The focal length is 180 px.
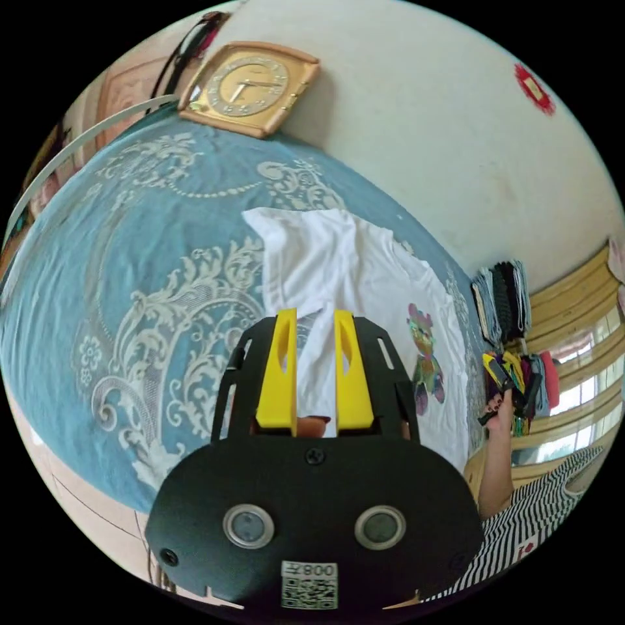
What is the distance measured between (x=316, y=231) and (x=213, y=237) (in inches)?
7.33

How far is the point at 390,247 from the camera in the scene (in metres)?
0.434

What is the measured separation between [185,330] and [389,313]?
34.2cm

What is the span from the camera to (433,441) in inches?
11.68

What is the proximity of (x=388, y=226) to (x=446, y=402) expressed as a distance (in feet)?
1.713

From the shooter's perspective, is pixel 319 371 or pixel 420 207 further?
pixel 420 207

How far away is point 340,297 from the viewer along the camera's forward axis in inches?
11.72

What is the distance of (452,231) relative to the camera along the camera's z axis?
710 millimetres

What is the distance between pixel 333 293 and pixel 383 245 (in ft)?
0.797

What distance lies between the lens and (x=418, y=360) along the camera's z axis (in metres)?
0.348

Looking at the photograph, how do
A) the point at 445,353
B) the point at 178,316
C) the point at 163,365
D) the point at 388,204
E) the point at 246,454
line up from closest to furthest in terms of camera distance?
the point at 246,454 < the point at 163,365 < the point at 178,316 < the point at 445,353 < the point at 388,204

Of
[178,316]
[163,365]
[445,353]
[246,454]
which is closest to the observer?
[246,454]

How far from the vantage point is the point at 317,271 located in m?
0.296

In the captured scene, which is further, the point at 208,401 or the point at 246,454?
the point at 208,401

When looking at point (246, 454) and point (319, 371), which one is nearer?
point (246, 454)

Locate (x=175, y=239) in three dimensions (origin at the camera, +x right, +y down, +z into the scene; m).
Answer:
(-0.192, -0.107, 0.194)

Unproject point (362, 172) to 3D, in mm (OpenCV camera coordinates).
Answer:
(184, -560, 556)

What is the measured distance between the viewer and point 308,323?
25.6 cm

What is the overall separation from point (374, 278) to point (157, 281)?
37.0cm

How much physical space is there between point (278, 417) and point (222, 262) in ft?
0.735

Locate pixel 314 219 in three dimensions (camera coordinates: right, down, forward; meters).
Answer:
(-0.001, -0.197, 0.336)

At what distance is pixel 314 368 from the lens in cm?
22.9

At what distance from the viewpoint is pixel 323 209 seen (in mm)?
369
